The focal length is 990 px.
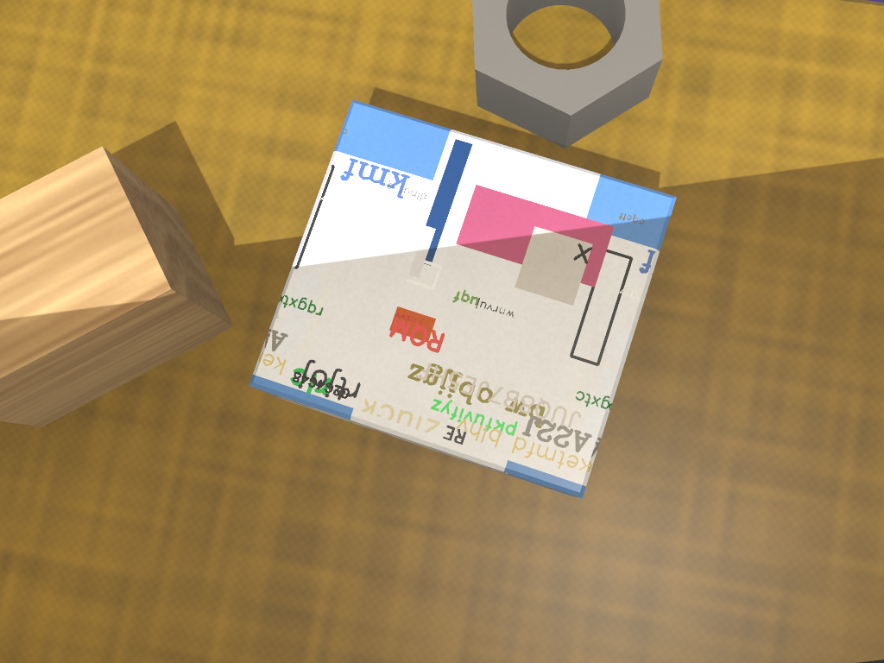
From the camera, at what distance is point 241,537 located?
0.701 ft

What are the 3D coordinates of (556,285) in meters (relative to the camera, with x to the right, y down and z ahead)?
(0.022, -0.009, 0.187)

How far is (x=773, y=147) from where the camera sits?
0.220m

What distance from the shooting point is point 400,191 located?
7.56 inches

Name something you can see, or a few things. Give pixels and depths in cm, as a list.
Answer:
- box [465, 297]: 18.8 cm

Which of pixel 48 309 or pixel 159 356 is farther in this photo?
pixel 159 356

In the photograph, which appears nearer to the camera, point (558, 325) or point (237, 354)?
point (558, 325)

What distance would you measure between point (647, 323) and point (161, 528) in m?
0.114

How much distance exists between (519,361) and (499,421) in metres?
0.012

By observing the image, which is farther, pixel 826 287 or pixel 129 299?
pixel 826 287

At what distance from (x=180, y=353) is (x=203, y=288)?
0.064ft

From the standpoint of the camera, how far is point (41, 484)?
0.218m

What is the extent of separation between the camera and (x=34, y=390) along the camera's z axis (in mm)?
195

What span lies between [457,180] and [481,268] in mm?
18

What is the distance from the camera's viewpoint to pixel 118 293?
0.180 m

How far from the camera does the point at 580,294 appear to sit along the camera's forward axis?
0.187 meters

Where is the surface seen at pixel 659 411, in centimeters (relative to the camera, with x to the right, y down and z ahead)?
(4.6, 1.7, 21.2)

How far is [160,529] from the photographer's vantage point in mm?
215
